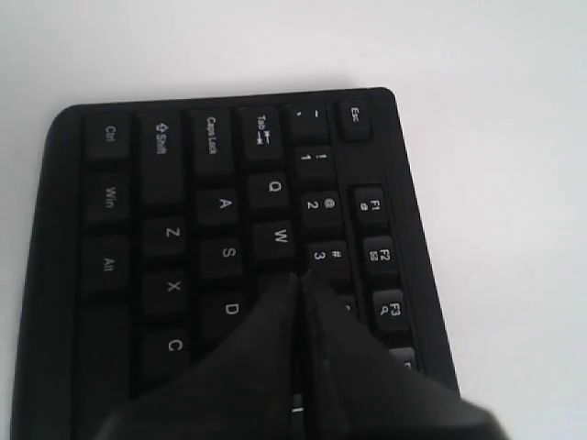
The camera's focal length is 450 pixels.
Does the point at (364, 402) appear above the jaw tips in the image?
No.
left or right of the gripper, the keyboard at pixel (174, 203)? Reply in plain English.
From the hand's current position, the keyboard at pixel (174, 203) is to the left.
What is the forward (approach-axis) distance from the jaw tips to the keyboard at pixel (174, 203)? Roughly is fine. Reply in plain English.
Looking down the gripper's axis, the fingertips are behind the keyboard at pixel (174, 203) by 2 in.
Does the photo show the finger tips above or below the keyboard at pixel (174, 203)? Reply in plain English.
The finger tips appear below the keyboard at pixel (174, 203) in the photo.
